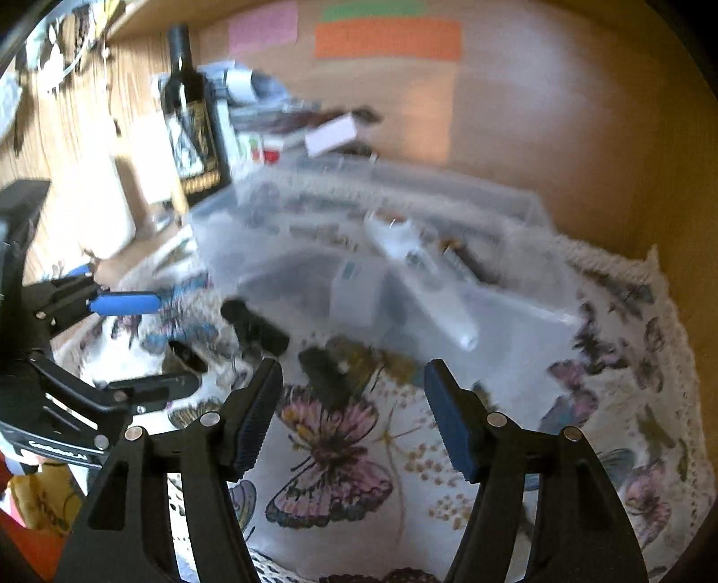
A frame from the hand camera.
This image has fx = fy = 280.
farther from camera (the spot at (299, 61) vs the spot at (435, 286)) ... spot at (299, 61)
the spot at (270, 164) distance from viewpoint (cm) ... 32.1
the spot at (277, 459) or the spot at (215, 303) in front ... spot at (277, 459)
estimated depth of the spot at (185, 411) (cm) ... 14.1
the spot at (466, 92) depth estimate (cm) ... 25.7
